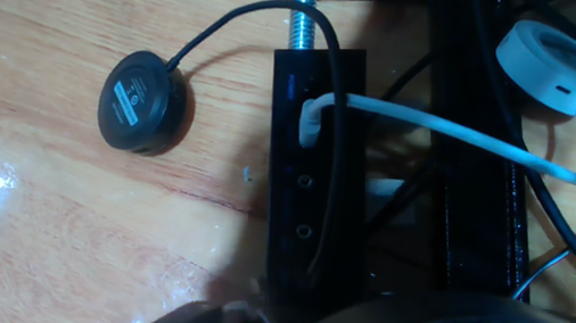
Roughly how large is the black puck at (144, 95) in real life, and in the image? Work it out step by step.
Actual size ≈ 5.8 cm
Opposite edges: (132, 151), (154, 54)
Size in the image = sqrt((154 - 132)^2 + (151 - 54)^2) = 99 px
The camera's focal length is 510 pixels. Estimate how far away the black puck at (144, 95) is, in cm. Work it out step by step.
Distance from the camera = focal length * actual size / size in the image = 510 * 5.8 / 99 = 29.9 cm
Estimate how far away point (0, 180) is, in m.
0.33
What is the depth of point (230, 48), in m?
0.33
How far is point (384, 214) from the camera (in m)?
0.28
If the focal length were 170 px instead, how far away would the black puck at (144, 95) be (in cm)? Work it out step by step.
Distance from the camera = focal length * actual size / size in the image = 170 * 5.8 / 99 = 10.0 cm
